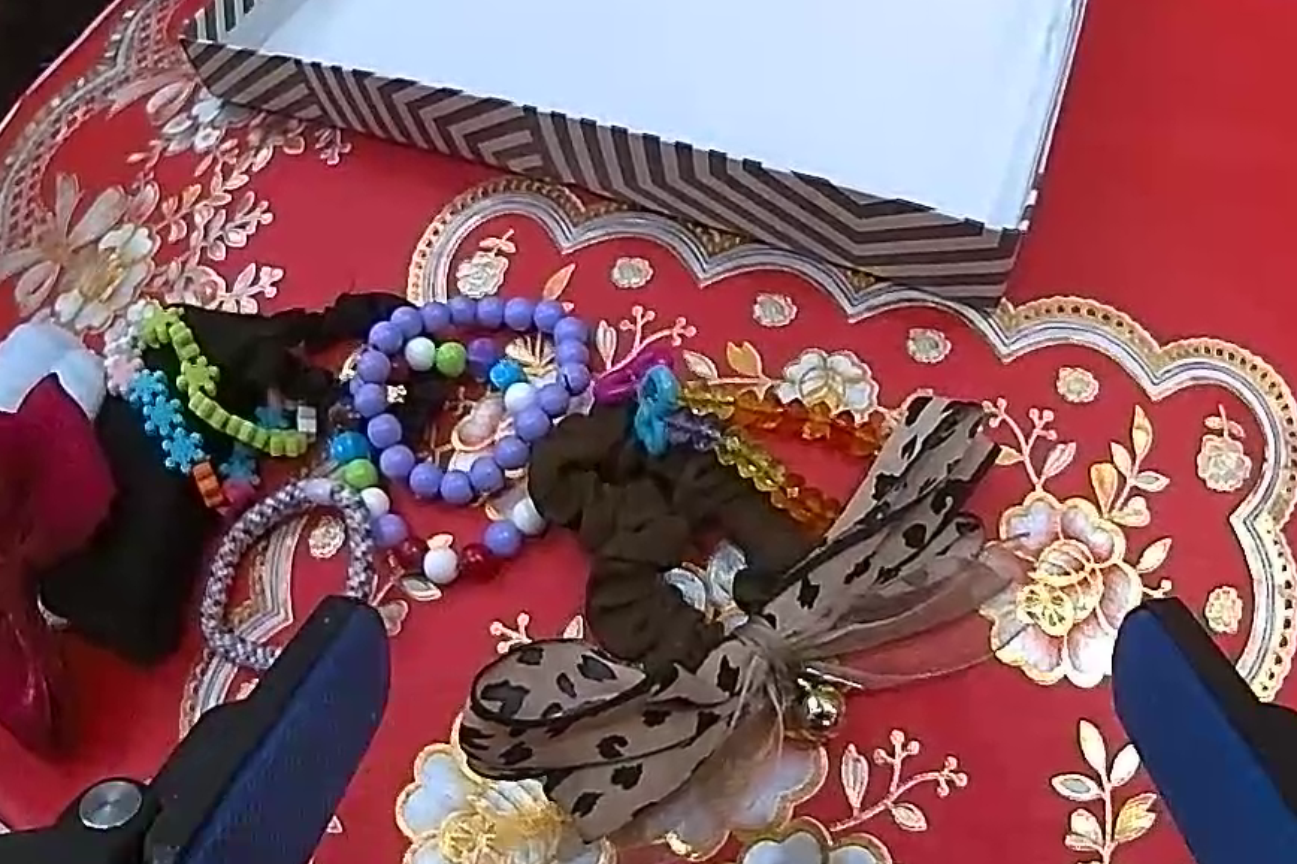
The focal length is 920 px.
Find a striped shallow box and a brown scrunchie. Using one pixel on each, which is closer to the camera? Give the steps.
Striped shallow box: at (940, 253), depth ≈ 24.6 cm
Brown scrunchie: at (641, 508), depth ≈ 21.7 cm
Comparison: 21.7 < 24.6
Answer: brown scrunchie
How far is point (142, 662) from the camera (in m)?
0.212
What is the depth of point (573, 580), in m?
0.228
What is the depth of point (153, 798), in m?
0.066
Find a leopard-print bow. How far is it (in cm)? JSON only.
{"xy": [617, 739], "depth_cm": 17.6}
